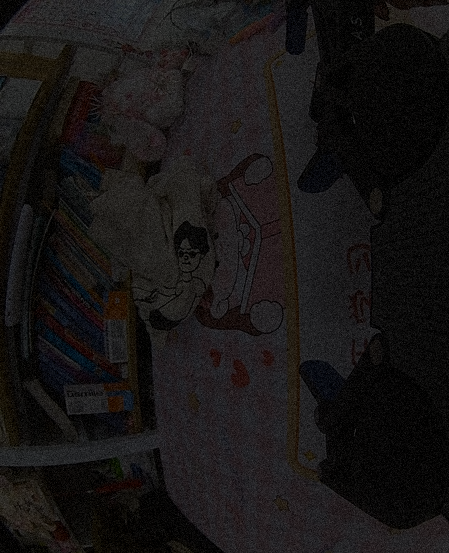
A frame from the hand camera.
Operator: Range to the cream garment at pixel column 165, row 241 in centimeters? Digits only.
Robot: 32
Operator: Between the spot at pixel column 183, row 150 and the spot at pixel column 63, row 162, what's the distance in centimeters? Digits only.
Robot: 31
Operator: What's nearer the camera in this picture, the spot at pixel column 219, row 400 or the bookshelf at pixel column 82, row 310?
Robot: spot at pixel column 219, row 400
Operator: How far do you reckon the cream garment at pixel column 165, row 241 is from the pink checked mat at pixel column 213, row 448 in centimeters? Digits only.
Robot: 30
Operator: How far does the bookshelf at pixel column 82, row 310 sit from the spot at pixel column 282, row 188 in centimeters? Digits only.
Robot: 46
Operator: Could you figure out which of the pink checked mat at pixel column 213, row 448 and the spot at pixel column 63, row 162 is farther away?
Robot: spot at pixel column 63, row 162
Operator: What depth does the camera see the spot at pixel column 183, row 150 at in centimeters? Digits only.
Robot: 43
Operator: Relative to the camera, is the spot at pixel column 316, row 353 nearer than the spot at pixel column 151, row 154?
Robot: Yes
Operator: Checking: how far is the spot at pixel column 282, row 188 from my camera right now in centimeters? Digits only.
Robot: 25
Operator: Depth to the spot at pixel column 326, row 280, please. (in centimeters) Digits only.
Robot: 21
